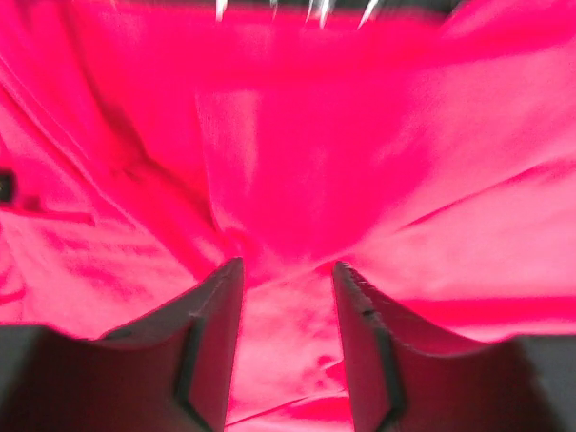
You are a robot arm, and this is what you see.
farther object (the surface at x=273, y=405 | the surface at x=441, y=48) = The surface at x=273, y=405
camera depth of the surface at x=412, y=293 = 196mm
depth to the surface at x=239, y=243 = 175mm
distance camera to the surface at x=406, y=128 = 159mm
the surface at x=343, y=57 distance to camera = 155mm
